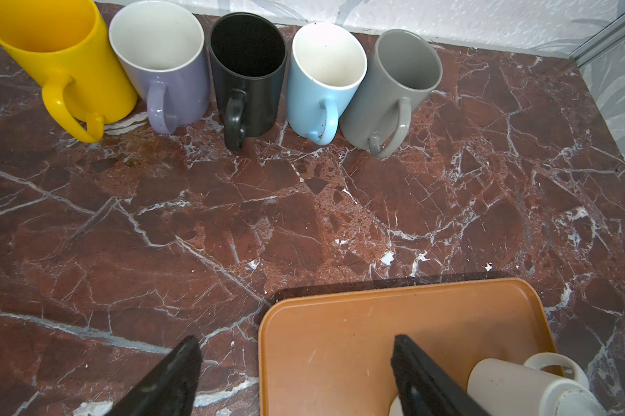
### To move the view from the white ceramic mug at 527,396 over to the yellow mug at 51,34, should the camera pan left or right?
Left

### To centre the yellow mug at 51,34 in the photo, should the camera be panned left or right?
Left

